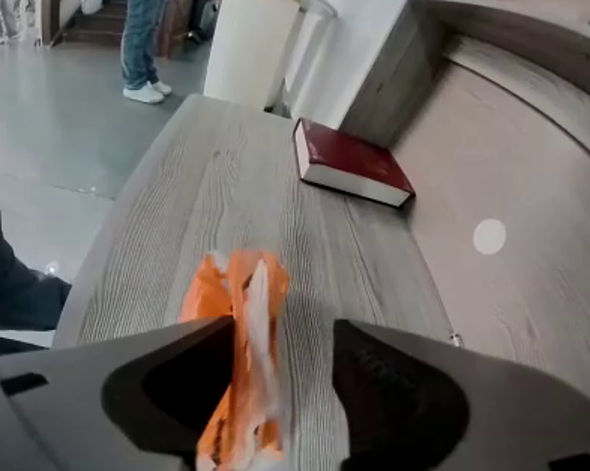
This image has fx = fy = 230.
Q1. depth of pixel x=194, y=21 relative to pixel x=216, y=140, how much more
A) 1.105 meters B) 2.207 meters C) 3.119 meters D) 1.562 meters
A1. D

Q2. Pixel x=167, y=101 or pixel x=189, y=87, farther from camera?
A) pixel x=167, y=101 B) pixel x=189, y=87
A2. B

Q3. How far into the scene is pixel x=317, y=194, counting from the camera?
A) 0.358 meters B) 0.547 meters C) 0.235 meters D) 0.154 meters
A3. A

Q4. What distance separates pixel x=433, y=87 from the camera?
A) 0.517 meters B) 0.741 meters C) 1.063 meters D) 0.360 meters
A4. D

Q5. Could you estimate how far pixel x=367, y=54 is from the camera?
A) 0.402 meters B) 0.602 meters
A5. B

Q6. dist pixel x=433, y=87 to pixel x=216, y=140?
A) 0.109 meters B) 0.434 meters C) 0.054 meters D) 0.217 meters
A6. B

